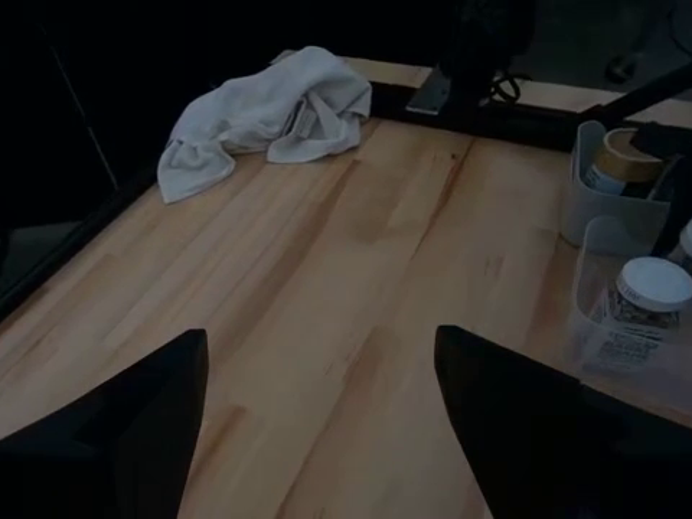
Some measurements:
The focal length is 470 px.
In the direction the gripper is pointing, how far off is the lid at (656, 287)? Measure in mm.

approx. 221 millimetres

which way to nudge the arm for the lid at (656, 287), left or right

right

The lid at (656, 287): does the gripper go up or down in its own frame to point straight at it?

down

